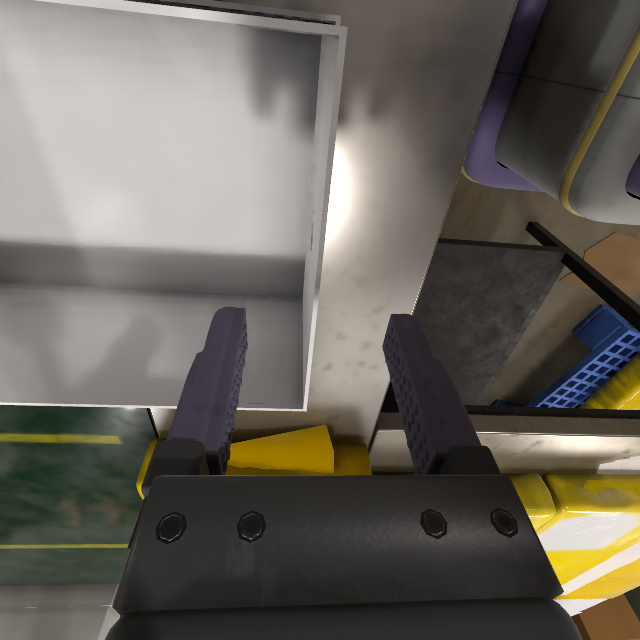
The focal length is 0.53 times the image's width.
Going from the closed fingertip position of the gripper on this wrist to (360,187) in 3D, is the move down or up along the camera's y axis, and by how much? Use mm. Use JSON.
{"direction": "up", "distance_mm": 93}

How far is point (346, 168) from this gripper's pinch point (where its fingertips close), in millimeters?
145

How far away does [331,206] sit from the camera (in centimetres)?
24.8

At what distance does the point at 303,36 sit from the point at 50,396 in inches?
9.26

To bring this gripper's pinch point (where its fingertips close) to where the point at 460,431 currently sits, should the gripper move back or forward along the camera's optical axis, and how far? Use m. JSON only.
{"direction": "back", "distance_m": 0.041}

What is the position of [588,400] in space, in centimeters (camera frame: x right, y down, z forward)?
(105.6, 31.7, 139.4)

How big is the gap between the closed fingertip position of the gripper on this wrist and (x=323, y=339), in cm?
19.7

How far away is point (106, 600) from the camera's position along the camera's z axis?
2.378 ft

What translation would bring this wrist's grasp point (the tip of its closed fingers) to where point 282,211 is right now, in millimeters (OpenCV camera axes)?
(-25, -77, 112)

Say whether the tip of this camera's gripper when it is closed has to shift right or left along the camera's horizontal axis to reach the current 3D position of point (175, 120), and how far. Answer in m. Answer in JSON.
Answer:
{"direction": "left", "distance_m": 0.083}

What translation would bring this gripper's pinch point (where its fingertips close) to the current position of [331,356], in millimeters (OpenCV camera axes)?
(12, 32, 211)

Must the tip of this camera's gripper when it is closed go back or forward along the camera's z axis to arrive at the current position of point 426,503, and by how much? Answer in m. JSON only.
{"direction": "back", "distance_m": 0.066}

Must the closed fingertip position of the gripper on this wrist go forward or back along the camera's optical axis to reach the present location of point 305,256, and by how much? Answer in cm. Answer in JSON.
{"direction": "forward", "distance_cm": 13.5}

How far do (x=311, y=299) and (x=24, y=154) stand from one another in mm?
200

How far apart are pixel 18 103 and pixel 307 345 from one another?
0.210 meters

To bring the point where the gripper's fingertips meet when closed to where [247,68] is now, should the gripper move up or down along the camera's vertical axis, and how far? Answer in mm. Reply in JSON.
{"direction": "up", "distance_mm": 138}

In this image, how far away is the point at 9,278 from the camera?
267 millimetres

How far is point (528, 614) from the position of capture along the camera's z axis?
5.3 cm

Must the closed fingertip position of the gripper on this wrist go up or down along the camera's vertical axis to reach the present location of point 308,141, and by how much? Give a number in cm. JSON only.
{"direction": "up", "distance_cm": 11.1}

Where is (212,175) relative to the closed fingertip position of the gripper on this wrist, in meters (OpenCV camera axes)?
(-0.068, -0.095, 0.095)
